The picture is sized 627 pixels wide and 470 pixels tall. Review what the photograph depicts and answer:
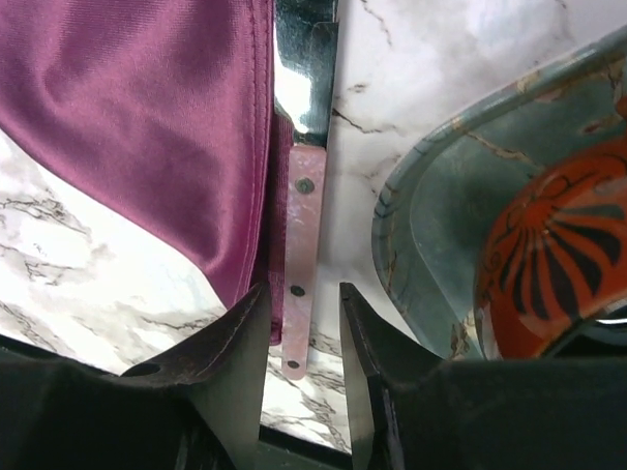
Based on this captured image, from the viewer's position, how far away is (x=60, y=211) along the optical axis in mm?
172

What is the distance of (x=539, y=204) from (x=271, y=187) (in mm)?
81

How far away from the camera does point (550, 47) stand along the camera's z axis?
0.101 meters

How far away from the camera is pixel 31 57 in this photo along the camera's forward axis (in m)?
0.130

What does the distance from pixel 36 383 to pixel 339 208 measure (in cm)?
11.5

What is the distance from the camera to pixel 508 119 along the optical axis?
0.357 feet

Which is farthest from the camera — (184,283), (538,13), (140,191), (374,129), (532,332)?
(184,283)

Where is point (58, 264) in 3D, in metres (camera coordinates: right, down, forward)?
(-0.121, 0.014, 0.193)

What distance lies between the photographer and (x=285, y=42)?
4.42 inches

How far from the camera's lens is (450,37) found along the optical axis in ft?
0.344

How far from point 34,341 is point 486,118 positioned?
26.5 cm

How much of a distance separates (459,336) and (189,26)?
0.139m

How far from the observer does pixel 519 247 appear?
88mm

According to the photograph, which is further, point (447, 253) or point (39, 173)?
point (39, 173)

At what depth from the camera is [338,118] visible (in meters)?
0.124

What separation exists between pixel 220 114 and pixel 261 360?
7.7 cm

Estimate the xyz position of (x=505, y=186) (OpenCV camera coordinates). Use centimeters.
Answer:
(5.7, -1.4, 12.0)

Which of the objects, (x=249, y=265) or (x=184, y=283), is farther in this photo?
(x=184, y=283)

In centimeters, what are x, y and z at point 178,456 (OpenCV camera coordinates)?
(-2.0, 3.3, 6.0)

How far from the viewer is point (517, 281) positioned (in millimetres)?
85

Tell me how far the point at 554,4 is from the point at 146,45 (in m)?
0.110

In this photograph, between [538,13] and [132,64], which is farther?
[132,64]

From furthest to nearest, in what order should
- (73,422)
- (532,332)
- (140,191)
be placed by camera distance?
(140,191)
(532,332)
(73,422)
